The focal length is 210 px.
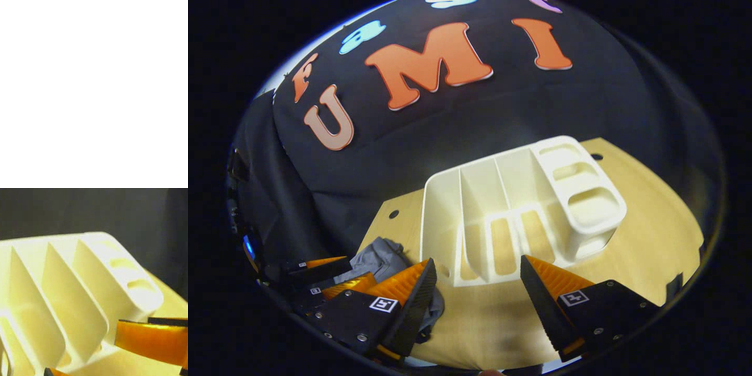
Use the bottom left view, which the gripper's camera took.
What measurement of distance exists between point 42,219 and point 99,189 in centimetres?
27.0

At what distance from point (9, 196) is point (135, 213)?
0.640 meters

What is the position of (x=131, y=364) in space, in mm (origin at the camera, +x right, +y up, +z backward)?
(113, -215, -474)

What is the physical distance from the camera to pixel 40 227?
70.6 centimetres

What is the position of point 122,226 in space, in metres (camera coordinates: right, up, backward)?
(0.158, 0.296, -0.987)

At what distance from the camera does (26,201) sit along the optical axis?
587 millimetres

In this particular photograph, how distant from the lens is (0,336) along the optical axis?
23.8cm

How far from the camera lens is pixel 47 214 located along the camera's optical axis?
67.8 cm

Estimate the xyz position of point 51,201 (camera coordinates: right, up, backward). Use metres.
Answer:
(-0.120, 0.308, -0.645)

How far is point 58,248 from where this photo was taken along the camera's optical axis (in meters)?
0.466

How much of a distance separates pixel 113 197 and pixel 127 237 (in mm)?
314

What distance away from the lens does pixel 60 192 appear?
641 mm

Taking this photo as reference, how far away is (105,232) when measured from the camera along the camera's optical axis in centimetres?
94.7

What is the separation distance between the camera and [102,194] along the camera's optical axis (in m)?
0.761

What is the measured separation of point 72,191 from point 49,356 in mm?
604

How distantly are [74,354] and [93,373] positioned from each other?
6.7 cm

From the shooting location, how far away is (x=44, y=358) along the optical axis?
0.359 metres

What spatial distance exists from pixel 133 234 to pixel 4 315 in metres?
0.862
